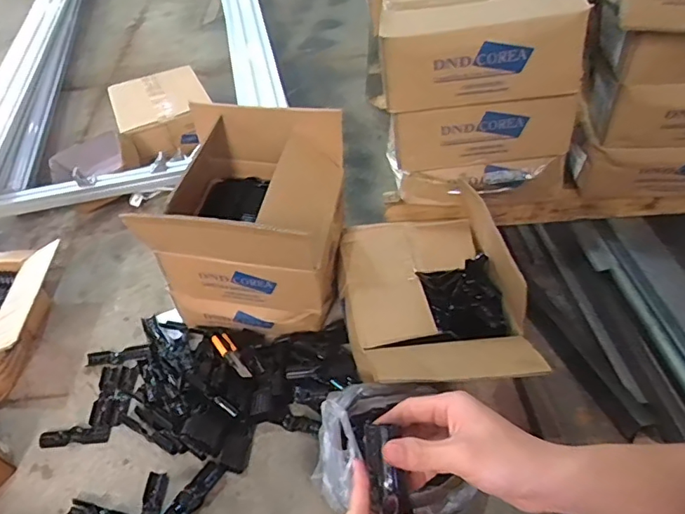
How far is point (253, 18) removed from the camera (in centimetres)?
173.0

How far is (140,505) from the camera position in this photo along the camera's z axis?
2.835ft

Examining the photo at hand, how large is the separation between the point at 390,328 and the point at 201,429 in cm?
37.7

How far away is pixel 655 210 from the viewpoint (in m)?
1.16

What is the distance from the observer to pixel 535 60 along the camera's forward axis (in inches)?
32.61

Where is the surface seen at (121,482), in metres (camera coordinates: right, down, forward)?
(-0.391, 0.398, 0.893)

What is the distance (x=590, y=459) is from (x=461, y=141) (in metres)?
0.67

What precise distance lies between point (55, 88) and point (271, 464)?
156.1 cm

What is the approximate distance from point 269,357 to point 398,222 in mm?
399

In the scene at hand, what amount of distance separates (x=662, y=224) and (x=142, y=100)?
1383mm

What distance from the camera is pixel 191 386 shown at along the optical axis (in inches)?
37.61

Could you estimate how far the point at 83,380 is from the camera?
3.407 feet

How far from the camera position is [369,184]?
1426 mm

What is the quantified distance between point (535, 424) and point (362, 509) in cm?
62.1

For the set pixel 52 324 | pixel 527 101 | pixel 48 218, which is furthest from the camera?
pixel 48 218

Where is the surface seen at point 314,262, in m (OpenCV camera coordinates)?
(-0.048, 0.009, 0.873)

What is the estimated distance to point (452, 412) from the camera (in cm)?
42.6

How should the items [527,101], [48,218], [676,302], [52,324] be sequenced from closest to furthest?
[527,101] < [676,302] < [52,324] < [48,218]

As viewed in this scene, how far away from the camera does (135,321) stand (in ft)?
3.68

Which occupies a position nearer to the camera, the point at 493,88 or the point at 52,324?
the point at 493,88

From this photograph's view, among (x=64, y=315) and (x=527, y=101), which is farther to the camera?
(x=64, y=315)

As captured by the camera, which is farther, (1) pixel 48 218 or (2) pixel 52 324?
(1) pixel 48 218

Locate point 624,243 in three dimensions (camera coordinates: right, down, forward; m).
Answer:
(0.599, -0.029, 1.138)
